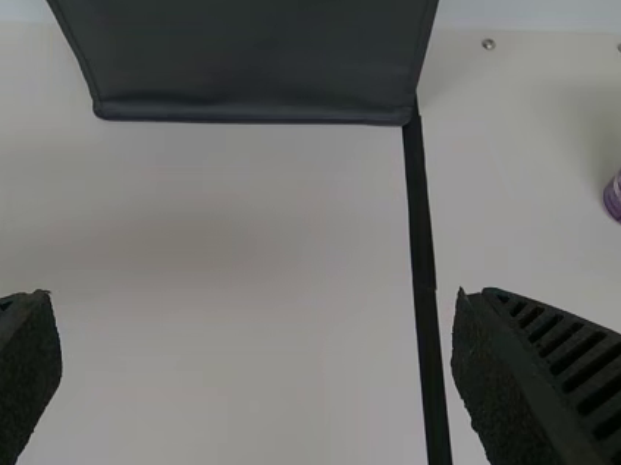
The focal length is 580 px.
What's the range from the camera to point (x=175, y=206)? Along the camera's viewing axis, point (x=175, y=206) is 49.9 cm out.
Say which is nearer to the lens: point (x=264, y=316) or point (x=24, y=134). Between point (x=264, y=316) and point (x=24, y=134), the one closer to the camera is point (x=264, y=316).
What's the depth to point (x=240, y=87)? Point (x=240, y=87) sits 51.1 cm from the camera.
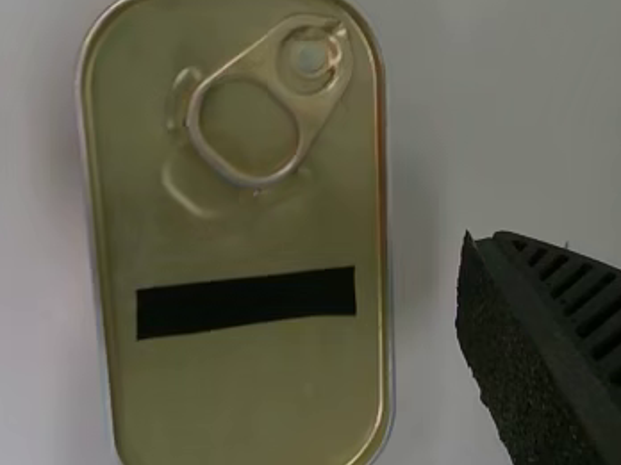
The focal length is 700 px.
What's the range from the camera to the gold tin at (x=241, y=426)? Along the camera's viewing axis, the gold tin at (x=241, y=426) is 13.7 cm out.
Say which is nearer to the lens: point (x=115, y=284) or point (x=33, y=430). Between point (x=115, y=284) and point (x=33, y=430), the one closer to the camera is point (x=115, y=284).
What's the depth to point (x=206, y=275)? Point (x=206, y=275) sits 13.0 cm from the camera.
